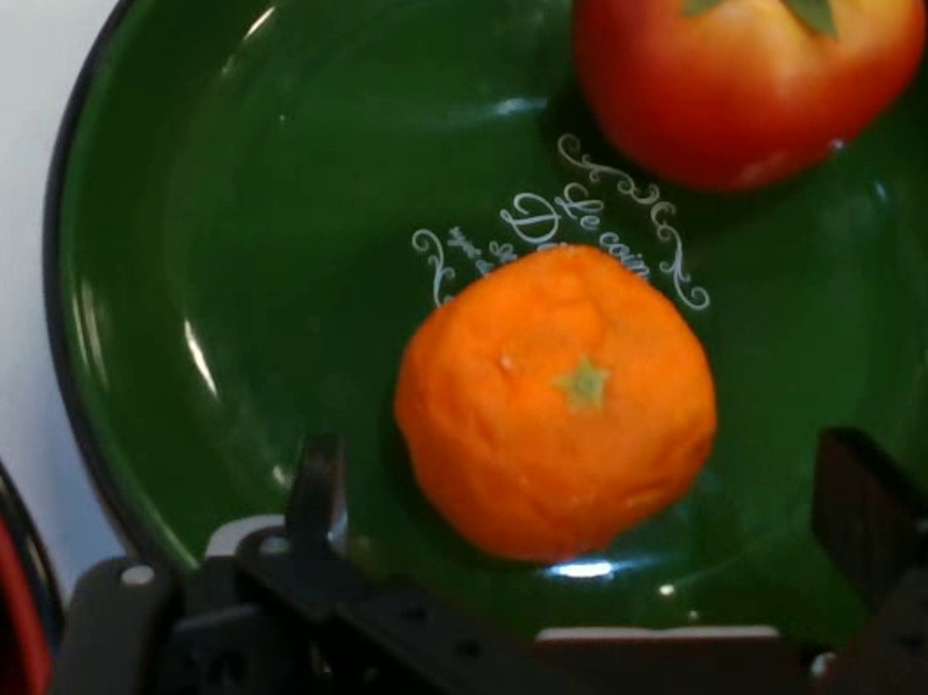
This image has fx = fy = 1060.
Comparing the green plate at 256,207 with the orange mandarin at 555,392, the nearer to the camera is the orange mandarin.
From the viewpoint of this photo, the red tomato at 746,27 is 20.8cm away.
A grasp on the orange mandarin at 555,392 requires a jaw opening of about 6.1cm.
